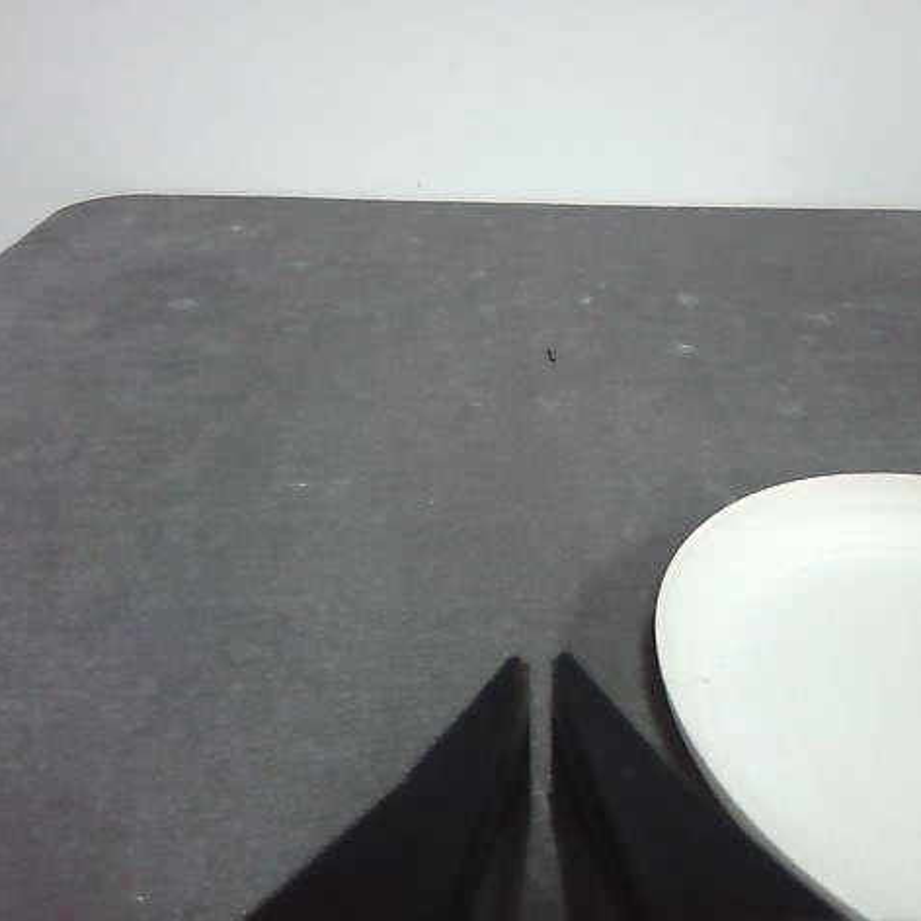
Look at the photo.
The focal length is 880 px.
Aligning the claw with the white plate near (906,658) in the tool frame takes 12cm right and 9cm down.
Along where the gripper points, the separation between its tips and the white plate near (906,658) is 15cm.
